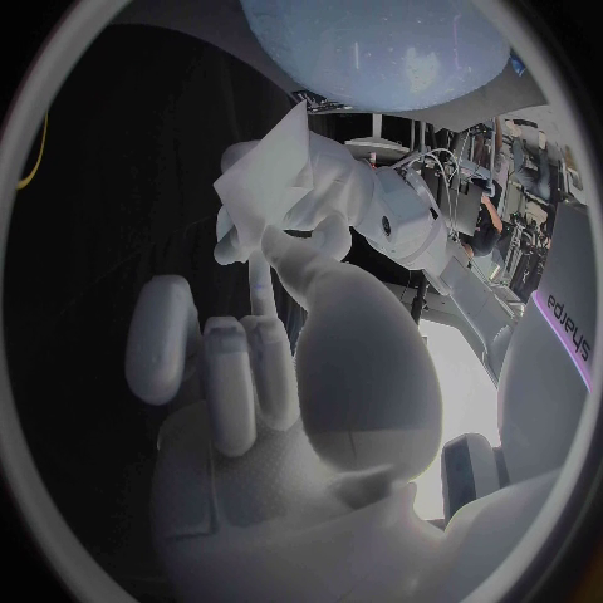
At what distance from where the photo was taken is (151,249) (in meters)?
0.391

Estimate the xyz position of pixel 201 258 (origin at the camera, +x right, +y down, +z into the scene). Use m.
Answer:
(-0.373, -0.134, 0.589)

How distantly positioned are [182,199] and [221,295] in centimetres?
38.2

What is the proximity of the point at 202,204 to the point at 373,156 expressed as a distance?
5.779ft

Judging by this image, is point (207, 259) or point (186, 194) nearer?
point (186, 194)

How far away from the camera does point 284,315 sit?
1.469 meters

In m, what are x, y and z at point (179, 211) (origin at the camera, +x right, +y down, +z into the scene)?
(-0.395, -0.240, 0.453)

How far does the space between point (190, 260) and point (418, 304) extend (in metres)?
0.934

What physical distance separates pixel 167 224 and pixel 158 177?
124 millimetres

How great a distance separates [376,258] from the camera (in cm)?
263.2

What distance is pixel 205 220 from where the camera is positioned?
56.5 centimetres

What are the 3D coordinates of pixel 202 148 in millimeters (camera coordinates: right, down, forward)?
(-342, -444, 460)

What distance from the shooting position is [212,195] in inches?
22.21

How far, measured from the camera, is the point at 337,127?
2024 millimetres

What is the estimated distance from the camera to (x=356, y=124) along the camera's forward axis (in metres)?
1.903

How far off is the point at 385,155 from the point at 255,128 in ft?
4.424

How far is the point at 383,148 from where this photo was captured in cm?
112.9

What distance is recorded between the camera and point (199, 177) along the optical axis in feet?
1.599

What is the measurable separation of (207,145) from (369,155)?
1.638 m
